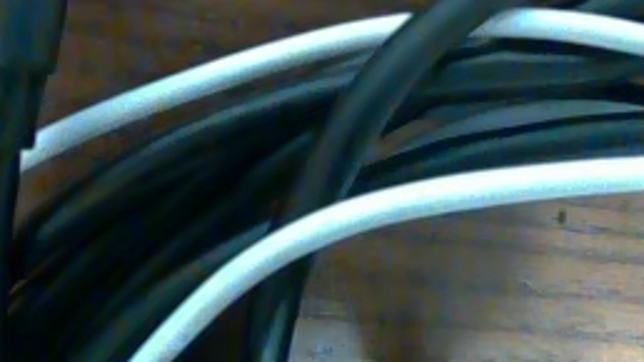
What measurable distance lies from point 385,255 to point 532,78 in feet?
0.091

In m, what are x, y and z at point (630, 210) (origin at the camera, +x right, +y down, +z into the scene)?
(0.038, 0.004, 0.101)

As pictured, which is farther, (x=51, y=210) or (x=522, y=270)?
(x=522, y=270)

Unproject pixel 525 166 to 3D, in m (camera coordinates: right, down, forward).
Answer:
(0.020, -0.002, 0.079)

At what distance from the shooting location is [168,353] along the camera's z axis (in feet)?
0.260

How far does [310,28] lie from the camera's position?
0.087 meters

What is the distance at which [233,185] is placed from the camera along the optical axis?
0.083 metres

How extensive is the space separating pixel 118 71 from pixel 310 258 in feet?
0.092

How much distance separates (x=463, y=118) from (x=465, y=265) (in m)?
0.023

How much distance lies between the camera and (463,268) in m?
0.099

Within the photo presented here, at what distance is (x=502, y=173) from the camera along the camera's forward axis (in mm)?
78

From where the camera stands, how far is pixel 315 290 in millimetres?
96

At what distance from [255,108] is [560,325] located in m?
0.050

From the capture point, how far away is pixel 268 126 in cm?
8.1

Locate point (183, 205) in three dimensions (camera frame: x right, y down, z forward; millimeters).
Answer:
(-14, 2, 83)

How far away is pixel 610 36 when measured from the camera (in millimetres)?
80

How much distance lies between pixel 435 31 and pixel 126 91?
33 millimetres

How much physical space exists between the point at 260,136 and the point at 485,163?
2.3 cm

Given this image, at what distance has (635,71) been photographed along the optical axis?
0.084m
